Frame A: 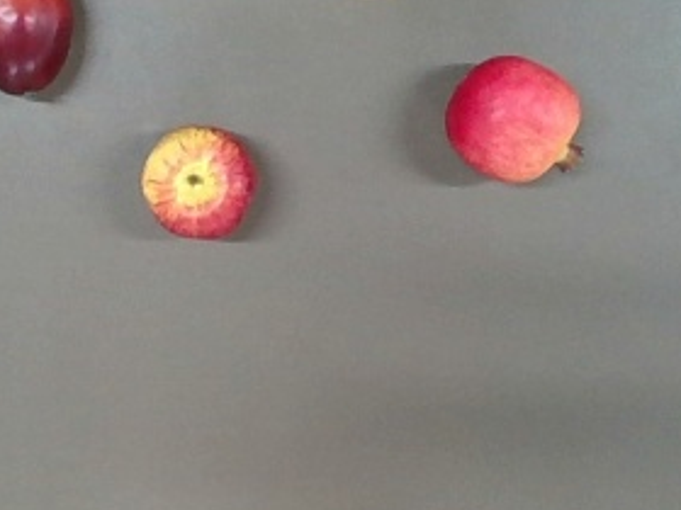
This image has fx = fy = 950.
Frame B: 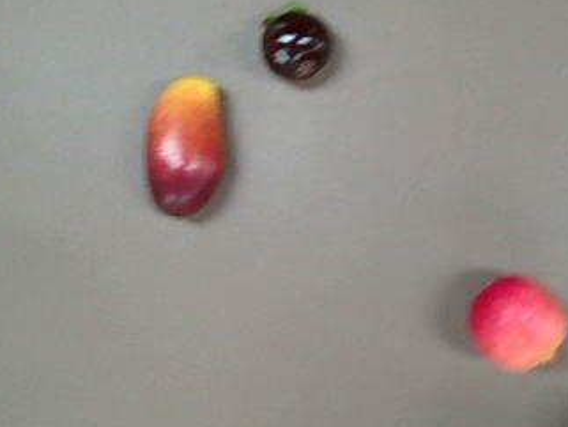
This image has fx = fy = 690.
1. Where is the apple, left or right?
right
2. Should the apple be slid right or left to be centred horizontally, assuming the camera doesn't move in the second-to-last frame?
right
